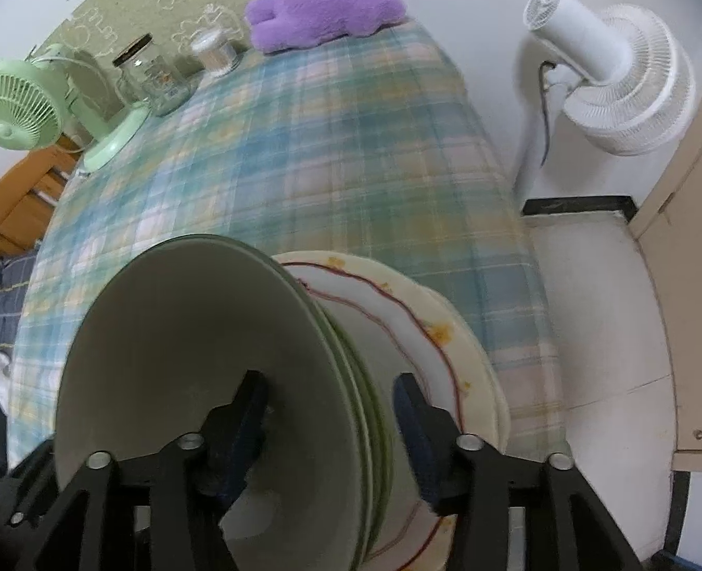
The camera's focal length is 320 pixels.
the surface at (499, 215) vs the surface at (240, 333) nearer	the surface at (240, 333)
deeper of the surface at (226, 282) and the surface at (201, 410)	the surface at (201, 410)
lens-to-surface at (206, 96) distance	38 centimetres
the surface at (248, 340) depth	11 centimetres
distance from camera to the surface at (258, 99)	34 centimetres
